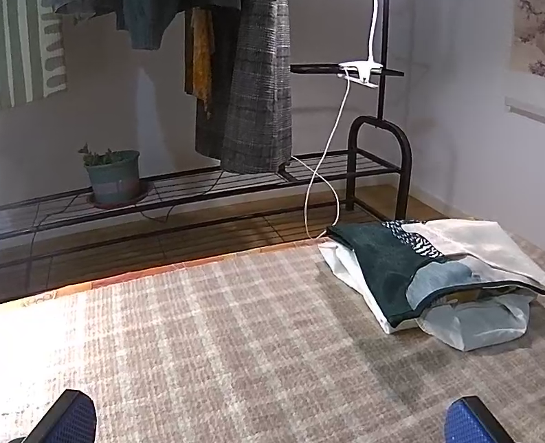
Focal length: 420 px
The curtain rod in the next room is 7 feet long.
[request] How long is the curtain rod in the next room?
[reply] 7 feet long
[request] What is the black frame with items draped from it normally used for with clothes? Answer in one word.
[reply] Hanging
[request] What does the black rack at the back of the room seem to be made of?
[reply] It seems to be made of metal.
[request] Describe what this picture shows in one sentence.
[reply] A checked surface with a folded pile of fabric on it lies in front of a black rack holding hanging clothes and a potted plant, with two dark gripper tips at the bottom edge.
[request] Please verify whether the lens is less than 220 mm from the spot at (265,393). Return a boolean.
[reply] false
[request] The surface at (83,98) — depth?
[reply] about 1281 mm
